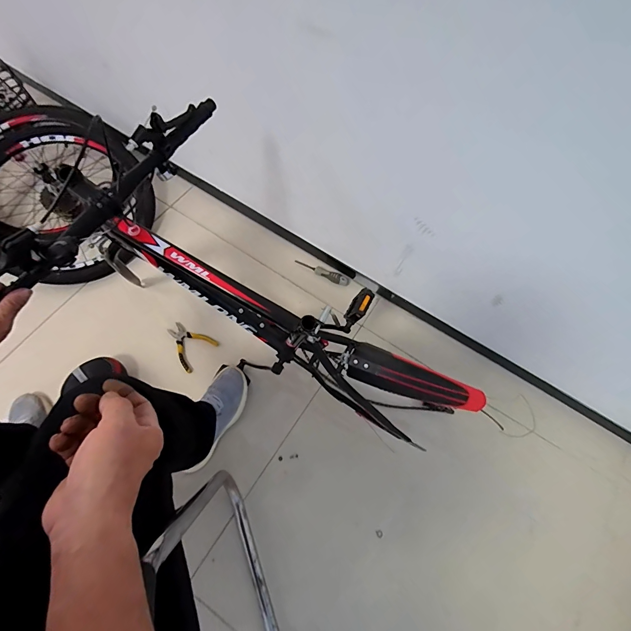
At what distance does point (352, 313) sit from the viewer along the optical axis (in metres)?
0.830

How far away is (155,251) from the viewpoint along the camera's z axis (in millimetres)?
685

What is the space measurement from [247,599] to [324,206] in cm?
109.2

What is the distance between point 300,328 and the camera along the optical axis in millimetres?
671

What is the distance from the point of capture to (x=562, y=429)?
3.365 ft

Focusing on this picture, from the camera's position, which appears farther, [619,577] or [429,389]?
[619,577]

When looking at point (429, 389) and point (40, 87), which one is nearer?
point (429, 389)

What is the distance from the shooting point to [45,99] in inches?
55.04

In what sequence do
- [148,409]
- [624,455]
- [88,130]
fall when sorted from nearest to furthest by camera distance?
[148,409] → [624,455] → [88,130]

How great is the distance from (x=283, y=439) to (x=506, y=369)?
674mm

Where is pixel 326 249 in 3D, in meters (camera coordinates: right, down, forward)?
(0.039, -0.228, 1.196)

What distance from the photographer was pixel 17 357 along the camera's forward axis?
105.4 centimetres

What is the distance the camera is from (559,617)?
0.875 metres

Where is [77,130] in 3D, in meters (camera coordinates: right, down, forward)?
(-0.833, -0.647, 1.217)

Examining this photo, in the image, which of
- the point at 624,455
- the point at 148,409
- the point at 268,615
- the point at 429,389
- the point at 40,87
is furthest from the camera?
the point at 40,87

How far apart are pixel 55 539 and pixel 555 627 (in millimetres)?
1174

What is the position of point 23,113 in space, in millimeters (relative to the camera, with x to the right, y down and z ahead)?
(-1077, -744, 1285)

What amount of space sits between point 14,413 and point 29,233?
0.685m

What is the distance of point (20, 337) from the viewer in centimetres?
105.1

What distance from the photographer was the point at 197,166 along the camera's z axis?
46.18 inches

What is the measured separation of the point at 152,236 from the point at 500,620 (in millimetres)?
1260

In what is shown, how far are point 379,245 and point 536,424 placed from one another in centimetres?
70.8

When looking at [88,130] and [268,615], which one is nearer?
[268,615]
